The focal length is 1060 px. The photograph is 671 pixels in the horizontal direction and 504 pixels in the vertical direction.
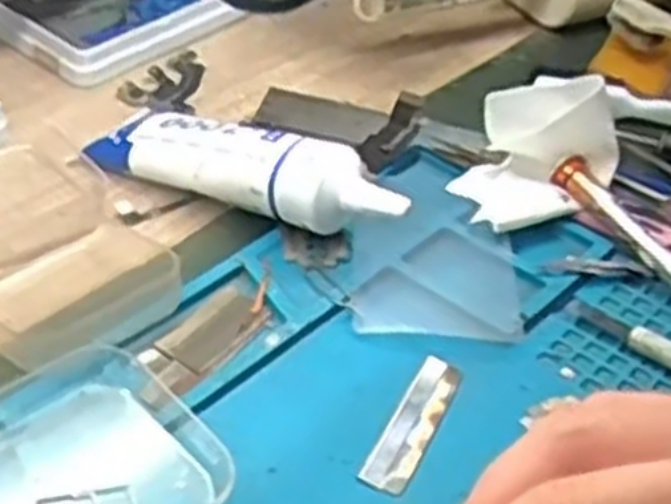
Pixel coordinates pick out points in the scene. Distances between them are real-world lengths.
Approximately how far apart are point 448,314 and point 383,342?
2.4 cm

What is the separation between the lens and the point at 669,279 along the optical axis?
0.370 meters

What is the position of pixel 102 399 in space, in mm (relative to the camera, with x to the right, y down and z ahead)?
(-66, 42, 295)

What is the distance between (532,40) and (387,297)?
0.199 m

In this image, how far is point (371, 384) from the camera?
323 millimetres

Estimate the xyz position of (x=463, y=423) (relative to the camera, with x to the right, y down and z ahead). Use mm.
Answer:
(38, 51, 318)

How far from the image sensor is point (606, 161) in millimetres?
393

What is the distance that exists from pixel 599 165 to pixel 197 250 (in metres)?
0.144

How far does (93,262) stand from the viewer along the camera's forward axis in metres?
0.357

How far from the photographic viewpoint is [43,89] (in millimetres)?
438

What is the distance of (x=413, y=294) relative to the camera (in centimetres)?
35.3

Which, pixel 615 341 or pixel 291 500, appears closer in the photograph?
pixel 291 500

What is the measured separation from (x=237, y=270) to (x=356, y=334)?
46mm

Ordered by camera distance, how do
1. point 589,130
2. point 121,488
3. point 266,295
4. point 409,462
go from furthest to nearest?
point 589,130, point 266,295, point 409,462, point 121,488

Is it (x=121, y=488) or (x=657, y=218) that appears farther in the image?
(x=657, y=218)

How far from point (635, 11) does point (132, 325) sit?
0.266m

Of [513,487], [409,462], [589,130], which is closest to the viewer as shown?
[513,487]

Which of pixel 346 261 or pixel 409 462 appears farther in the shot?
pixel 346 261

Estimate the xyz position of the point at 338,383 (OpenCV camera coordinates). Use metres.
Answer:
(0.001, 0.040, 0.323)

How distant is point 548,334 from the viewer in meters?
0.349

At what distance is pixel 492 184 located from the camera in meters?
0.398

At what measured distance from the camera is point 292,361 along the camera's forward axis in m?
0.326
